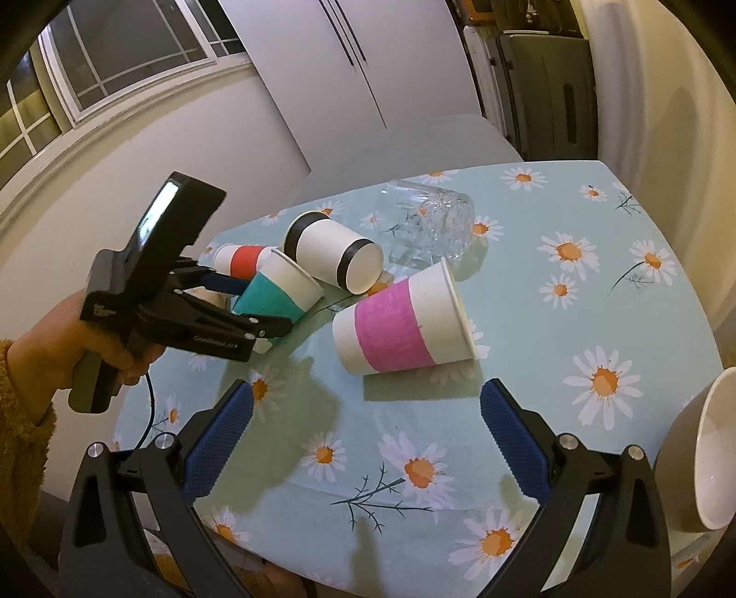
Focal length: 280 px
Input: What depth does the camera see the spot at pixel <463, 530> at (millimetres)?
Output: about 128 mm
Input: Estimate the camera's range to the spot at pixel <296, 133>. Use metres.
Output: about 1.343 m
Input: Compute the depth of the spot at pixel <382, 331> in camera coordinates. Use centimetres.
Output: about 18.3 cm
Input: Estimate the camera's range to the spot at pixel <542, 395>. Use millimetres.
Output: about 163 mm
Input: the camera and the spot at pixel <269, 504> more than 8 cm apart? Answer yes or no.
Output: yes
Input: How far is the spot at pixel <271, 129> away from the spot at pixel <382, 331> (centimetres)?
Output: about 149.6 cm
